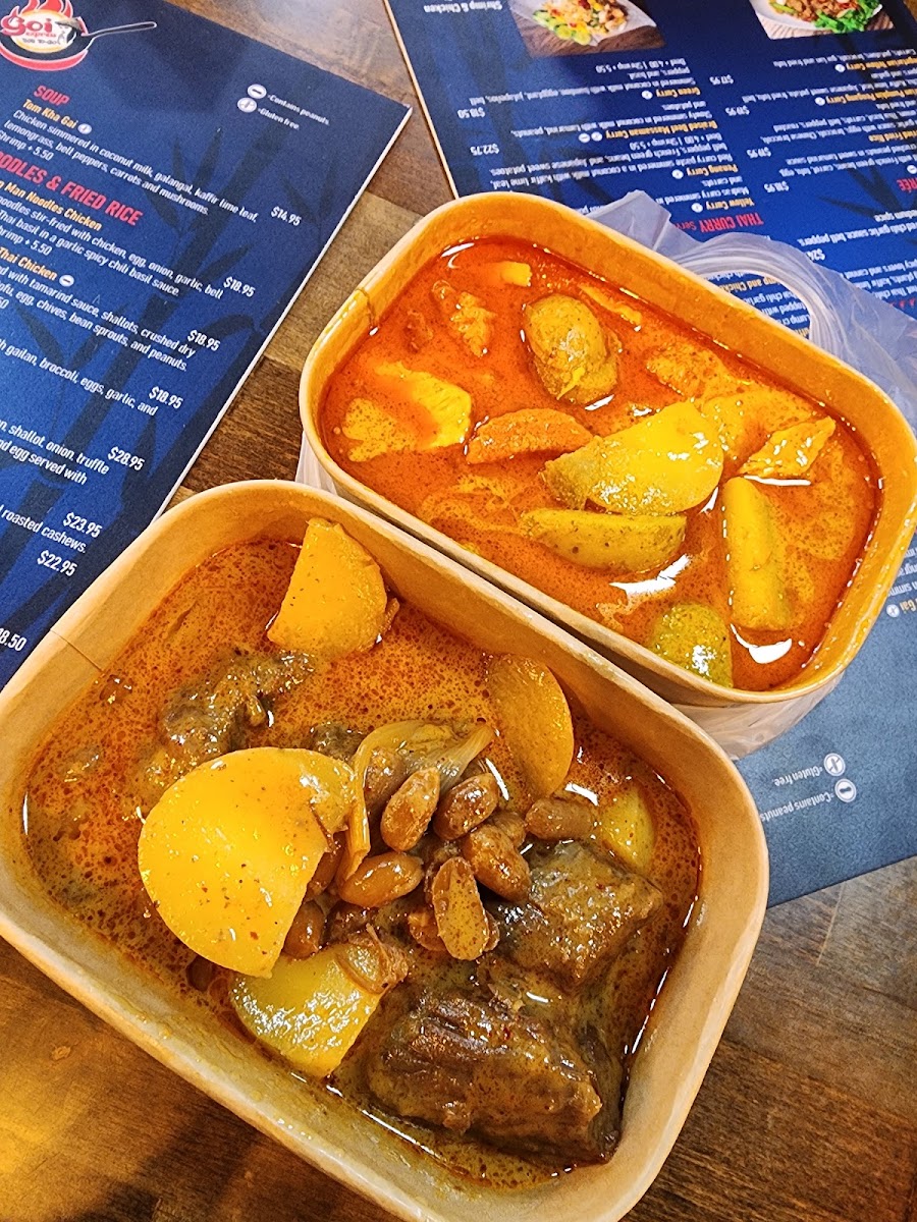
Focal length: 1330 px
Comparing the massaman curry with peanuts @ (375, 855) and the surface at (218, 165), the more distant object is the surface at (218, 165).
Measured point to point, the chunk of meat @ (491, 1077) and the roasted peanut @ (460, 910) are 0.03 m apart.
Taking depth into account, the yellow potato slice @ (243, 849) and the massaman curry with peanuts @ (375, 855) are 0.03 m apart.
Seen from the camera, the yellow potato slice @ (243, 849) lies at a depth of 0.27 m.
From the lens, the chunk of meat @ (491, 1077) is about 0.28 m away.
The surface at (365, 129) is at a depth of 0.40 m.
The estimated distance from the surface at (218, 165) to the surface at (365, 129) is 0.05 m.
Between the surface at (249, 139) and the roasted peanut @ (460, 910), the object deeper in the scene is the surface at (249, 139).
